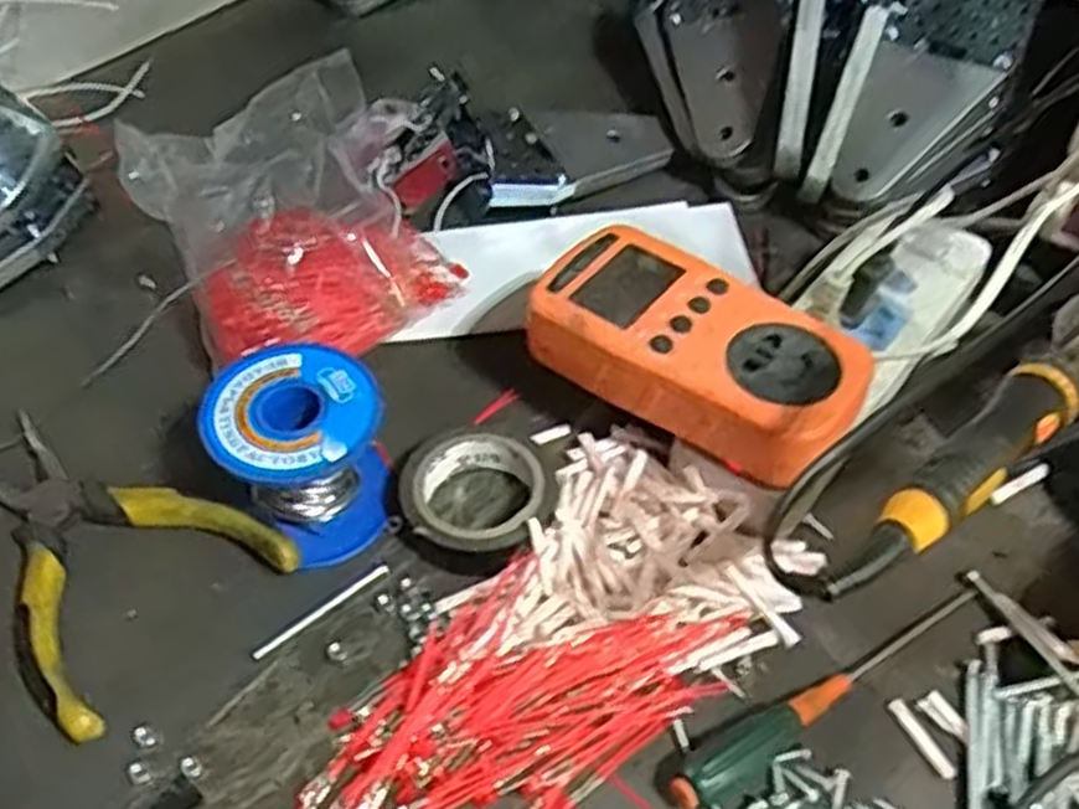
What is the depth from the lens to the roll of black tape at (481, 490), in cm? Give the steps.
Opposite edges: (396, 490), (546, 490)
Physical size across the view ~ 6.0 cm
Size in the image = 546 - 396 = 150 px
Focal length ~ 980 px
Depth = focal length * physical size / size in the image = 980 * 6.0 / 150 = 39.2 cm
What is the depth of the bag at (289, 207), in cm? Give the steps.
Opposite edges: (129, 199), (414, 105)
Physical size across the view ~ 14.1 cm
Size in the image = sqrt((414 - 129)**2 + (199 - 105)**2) = 300 px
Depth = focal length * physical size / size in the image = 980 * 14.1 / 300 = 46.1 cm
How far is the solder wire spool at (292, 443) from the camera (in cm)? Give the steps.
Opposite edges: (303, 343), (303, 570)
Physical size across the view ~ 8.7 cm
Size in the image = 570 - 343 = 227 px
Depth = focal length * physical size / size in the image = 980 * 8.7 / 227 = 37.6 cm
